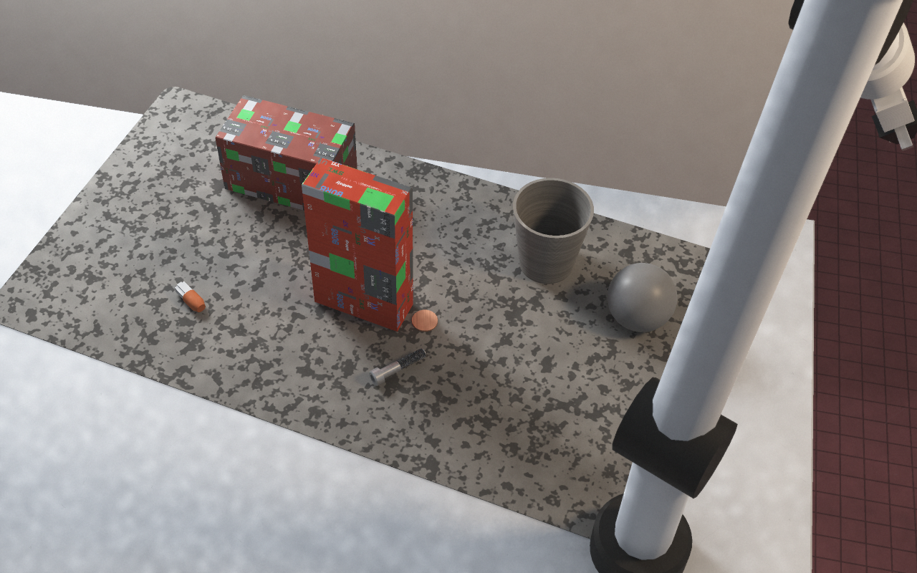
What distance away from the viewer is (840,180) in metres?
2.43

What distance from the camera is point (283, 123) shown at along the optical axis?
1217 millimetres

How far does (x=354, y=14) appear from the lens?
5.246ft

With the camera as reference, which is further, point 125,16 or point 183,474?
point 125,16

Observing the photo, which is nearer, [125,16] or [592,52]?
[592,52]

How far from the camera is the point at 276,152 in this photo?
46.90 inches

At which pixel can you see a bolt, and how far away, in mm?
[395, 367], 1112 mm

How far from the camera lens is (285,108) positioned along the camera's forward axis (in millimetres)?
1231

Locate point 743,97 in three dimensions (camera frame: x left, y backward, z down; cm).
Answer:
(-37.9, -158.0, -25.2)

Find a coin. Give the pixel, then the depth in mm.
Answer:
[424, 320], 1159 mm

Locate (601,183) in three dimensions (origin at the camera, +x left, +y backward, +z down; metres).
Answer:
(-0.211, -1.756, -0.152)

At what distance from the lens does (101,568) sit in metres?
0.99

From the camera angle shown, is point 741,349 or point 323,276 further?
point 323,276

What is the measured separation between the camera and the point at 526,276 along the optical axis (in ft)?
3.93

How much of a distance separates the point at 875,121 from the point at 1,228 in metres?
0.86

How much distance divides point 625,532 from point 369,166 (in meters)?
0.52

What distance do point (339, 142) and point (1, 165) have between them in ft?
1.25

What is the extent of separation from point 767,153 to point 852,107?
2.08 inches

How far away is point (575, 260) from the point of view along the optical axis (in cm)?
118.6
